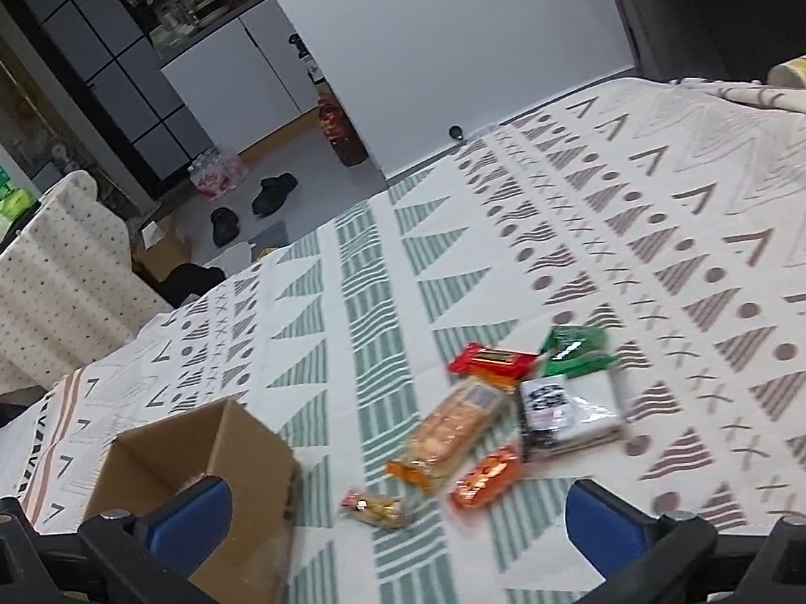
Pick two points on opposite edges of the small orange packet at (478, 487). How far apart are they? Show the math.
True size ~ 5.6 cm
Edges: (452, 508), (521, 454)
Size in the image = sqrt((521 - 452)**2 + (508 - 454)**2) = 88 px
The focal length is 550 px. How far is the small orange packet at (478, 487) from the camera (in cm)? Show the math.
Depth = focal length * true size / size in the image = 550 * 5.6 / 88 = 35.0 cm
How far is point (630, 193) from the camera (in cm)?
47.5
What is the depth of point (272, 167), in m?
2.500
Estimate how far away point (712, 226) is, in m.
0.398
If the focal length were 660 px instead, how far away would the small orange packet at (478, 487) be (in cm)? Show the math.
Depth = focal length * true size / size in the image = 660 * 5.6 / 88 = 42.0 cm
